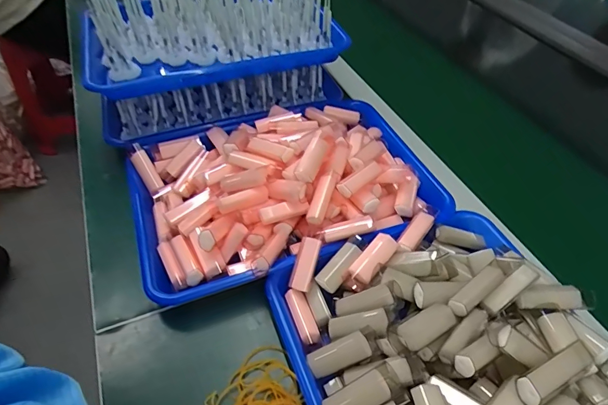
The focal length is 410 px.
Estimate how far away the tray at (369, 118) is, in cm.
47.8
